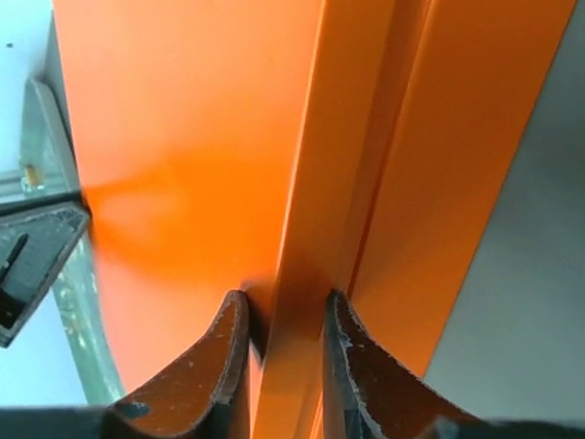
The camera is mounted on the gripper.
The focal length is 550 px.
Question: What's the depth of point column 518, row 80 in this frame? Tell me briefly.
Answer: About 0.132 m.

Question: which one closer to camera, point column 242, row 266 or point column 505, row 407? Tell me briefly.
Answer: Looks like point column 242, row 266.

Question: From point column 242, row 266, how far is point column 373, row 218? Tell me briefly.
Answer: Best guess: 0.036 m.

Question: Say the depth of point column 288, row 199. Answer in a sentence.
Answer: The depth is 0.112 m.

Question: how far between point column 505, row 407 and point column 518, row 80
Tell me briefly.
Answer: Around 0.105 m, point to point.

